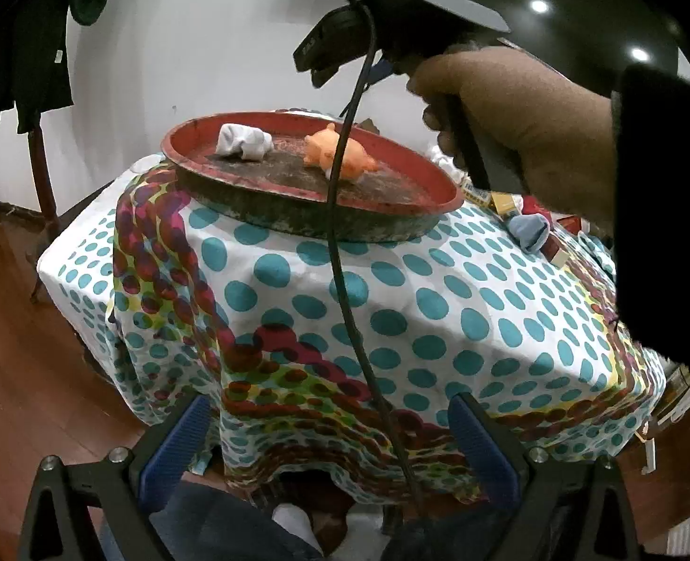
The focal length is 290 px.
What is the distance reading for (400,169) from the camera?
1.314ft

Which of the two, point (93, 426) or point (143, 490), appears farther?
point (93, 426)

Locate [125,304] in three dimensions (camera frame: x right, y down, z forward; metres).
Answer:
(-0.235, 0.021, 0.245)

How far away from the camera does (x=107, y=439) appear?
49.8 centimetres

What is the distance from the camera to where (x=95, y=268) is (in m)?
0.30

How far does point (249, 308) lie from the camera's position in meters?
0.20

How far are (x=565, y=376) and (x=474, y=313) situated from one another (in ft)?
0.38

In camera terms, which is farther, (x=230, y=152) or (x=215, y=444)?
(x=215, y=444)

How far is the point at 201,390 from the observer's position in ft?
1.16

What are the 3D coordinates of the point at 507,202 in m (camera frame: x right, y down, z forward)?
(0.226, -0.111, 0.347)

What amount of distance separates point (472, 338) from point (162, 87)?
88.6 centimetres

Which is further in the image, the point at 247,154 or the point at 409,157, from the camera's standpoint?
the point at 409,157

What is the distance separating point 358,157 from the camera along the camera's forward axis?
0.910 feet

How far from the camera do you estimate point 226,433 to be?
0.30 meters

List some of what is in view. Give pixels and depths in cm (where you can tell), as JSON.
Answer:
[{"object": "black cable", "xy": [335, 245]}, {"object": "spotted tablecloth", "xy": [426, 311], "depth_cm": 18.3}]

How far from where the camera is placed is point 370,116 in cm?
56.7

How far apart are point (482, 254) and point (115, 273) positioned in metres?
0.38

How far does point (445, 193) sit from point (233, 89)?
0.57 m
